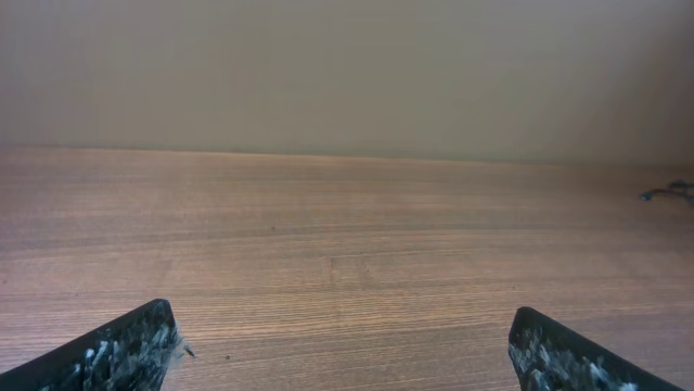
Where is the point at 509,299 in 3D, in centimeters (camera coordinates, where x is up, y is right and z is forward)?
(-10.7, 16.9, 36.6)

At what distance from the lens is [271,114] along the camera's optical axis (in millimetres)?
597

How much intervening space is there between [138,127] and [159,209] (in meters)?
0.211

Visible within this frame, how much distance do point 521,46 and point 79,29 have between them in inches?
27.37

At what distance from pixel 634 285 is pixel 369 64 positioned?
47.7cm

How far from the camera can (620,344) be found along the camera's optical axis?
328 millimetres

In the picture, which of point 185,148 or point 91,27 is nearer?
point 91,27

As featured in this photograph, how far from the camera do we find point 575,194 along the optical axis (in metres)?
0.612

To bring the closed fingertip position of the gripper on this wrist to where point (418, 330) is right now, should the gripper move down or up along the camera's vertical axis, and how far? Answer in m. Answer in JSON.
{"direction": "down", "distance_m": 0.087}

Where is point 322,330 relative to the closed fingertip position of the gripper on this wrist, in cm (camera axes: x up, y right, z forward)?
(-8.3, -2.1, 21.0)

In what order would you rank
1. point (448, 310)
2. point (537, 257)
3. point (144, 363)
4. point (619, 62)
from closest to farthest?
point (144, 363)
point (448, 310)
point (537, 257)
point (619, 62)

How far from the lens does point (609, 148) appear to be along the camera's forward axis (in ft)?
2.522

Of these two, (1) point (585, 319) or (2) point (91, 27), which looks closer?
(1) point (585, 319)

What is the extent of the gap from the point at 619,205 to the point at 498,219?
0.863ft

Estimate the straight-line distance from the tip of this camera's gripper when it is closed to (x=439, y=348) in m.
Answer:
0.243

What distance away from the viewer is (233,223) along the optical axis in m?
0.425

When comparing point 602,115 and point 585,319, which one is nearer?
point 585,319

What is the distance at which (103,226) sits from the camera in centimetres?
39.3

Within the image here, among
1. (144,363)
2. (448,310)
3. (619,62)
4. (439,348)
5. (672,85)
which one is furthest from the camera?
(672,85)

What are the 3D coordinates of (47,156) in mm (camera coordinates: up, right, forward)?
(59, -443, 514)

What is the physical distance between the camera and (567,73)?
0.661m

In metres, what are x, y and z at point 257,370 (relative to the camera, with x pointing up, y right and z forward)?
(-0.132, -0.068, 0.266)

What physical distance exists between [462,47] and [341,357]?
0.540 m

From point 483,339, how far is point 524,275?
0.125 meters

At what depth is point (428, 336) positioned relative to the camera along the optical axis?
0.312 meters

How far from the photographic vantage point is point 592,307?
367 mm

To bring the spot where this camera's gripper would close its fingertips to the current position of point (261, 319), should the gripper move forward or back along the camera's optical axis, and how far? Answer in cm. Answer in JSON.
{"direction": "forward", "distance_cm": 21.2}
